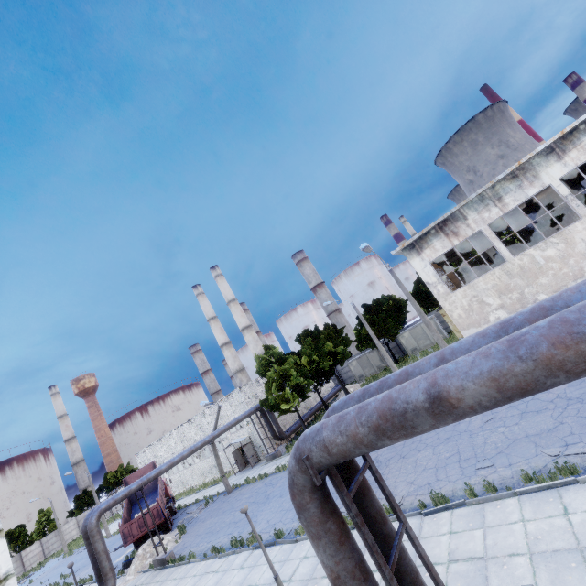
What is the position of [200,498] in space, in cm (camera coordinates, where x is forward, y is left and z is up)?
(3136, 995, -2200)

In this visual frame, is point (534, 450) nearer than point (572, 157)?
Yes

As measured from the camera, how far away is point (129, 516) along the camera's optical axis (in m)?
26.2

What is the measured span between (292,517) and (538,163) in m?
24.2

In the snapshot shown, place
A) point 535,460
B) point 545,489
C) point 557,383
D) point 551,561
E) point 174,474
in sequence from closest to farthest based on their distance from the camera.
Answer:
point 557,383, point 551,561, point 545,489, point 535,460, point 174,474

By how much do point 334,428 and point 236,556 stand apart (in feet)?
52.1

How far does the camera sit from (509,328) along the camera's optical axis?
145 inches

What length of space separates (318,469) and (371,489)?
1717 millimetres

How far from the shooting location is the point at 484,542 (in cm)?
767

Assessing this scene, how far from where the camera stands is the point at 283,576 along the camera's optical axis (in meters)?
11.0

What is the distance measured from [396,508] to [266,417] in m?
29.1

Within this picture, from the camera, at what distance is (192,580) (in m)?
14.7

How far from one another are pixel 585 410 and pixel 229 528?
19.7 m

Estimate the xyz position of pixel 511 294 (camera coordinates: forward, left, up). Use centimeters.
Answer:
(1845, -1375, -9)

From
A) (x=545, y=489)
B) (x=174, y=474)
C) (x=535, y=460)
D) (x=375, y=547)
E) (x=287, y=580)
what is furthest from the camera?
(x=174, y=474)

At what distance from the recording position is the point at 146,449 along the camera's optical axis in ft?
142

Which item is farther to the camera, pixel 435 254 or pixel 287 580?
pixel 435 254

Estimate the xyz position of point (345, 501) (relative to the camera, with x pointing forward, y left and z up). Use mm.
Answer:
(4066, -731, -2891)

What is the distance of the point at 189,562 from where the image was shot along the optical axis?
16969mm

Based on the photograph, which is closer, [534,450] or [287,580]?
[534,450]

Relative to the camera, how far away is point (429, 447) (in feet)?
46.0

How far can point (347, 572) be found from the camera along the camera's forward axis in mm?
3957

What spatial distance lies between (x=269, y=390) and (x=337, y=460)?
1026 inches
